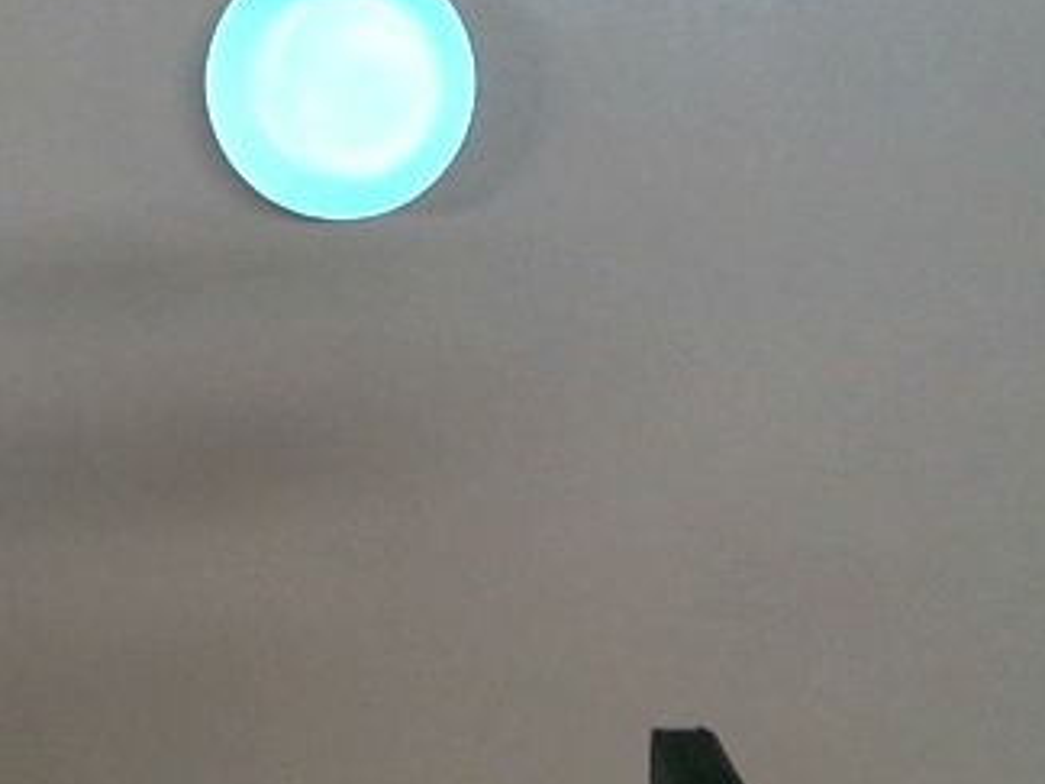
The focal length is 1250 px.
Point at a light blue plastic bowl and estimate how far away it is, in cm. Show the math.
Location: (340, 53)
Edges: (208, 82), (472, 82)
Size in the image = 472 - 208 = 264 px
Physical size: about 12.1 cm
Distance = focal length * physical size / size in the image = 1250 * 12.1 / 264 = 57.3 cm
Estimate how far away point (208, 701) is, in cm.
65.8
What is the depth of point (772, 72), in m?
0.579
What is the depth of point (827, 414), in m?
0.608
